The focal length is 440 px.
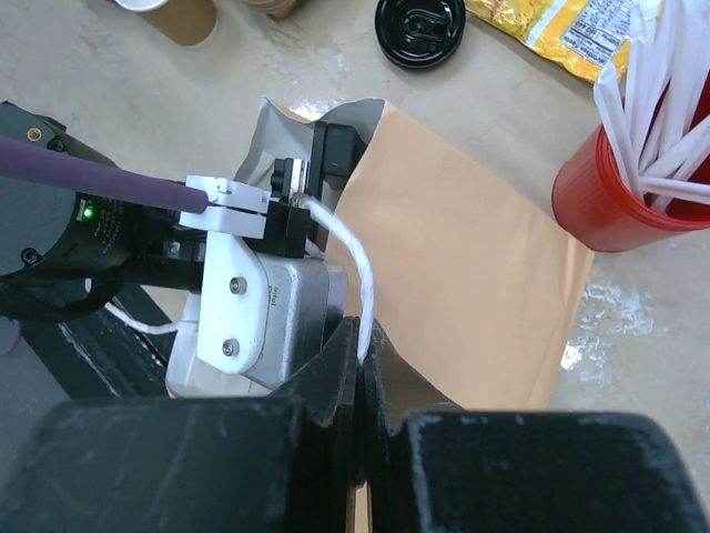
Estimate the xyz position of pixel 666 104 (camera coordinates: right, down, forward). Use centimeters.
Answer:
(20.5, -11.4, 29.2)

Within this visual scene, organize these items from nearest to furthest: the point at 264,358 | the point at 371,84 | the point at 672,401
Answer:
the point at 264,358, the point at 672,401, the point at 371,84

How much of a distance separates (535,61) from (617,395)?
0.339m

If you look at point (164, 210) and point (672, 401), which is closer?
point (164, 210)

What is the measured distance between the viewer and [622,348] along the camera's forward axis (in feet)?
1.338

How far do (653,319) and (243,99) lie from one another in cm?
48.6

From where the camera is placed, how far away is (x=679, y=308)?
40.1 cm

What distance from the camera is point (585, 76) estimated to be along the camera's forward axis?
40.5cm

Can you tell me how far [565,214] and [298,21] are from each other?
1.184 ft

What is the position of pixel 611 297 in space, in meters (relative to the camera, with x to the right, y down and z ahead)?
(0.236, 0.023, 0.412)

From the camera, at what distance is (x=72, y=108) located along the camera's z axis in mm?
543

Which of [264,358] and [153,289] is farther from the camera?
[153,289]

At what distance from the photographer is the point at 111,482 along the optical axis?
3.0cm

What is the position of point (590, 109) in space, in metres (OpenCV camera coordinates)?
(0.225, -0.162, 0.428)

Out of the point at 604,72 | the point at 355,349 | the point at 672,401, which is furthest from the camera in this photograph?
the point at 672,401

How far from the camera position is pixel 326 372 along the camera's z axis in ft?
0.307

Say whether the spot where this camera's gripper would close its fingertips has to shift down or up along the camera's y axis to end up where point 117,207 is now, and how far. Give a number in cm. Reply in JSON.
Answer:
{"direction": "up", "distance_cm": 4.2}

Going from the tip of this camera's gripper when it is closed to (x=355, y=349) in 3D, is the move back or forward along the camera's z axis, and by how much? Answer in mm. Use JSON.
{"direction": "back", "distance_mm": 38}

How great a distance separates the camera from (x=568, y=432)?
0.106 ft

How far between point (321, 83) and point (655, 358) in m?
0.438

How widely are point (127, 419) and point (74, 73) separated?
0.673 meters

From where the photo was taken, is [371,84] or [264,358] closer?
[264,358]

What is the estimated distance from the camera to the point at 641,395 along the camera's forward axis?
402mm

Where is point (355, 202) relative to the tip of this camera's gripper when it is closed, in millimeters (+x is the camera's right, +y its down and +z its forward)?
(-2, -49, 44)

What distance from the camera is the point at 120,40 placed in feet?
1.760

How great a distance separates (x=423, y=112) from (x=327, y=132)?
1.003 ft

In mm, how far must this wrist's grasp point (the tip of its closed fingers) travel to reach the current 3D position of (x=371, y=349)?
39
